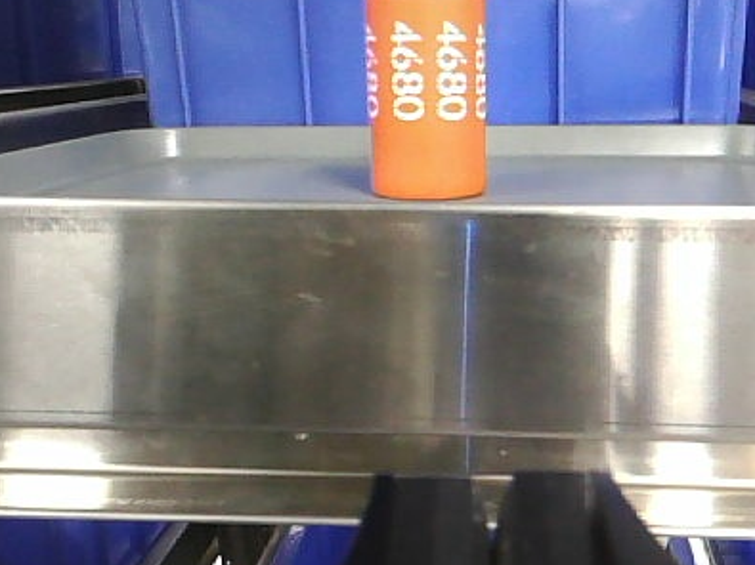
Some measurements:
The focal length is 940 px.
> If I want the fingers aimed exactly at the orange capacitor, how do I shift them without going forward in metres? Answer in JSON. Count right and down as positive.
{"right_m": -0.018, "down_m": -0.036}
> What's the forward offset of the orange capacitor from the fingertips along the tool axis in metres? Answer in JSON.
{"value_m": 0.257}
